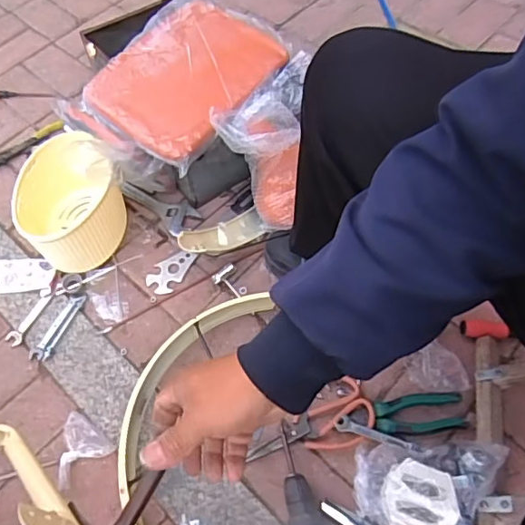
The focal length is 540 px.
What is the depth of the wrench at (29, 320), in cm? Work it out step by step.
Opposite edges: (55, 291), (10, 344)
Real span parallel to the image plane ≈ 12.1 cm
Span in pixels = √((55 - 10)² + (344 - 291)²) = 70 px
Depth = focal length · real span / span in pixels = 540 · 12.1 / 70 = 93.3 cm
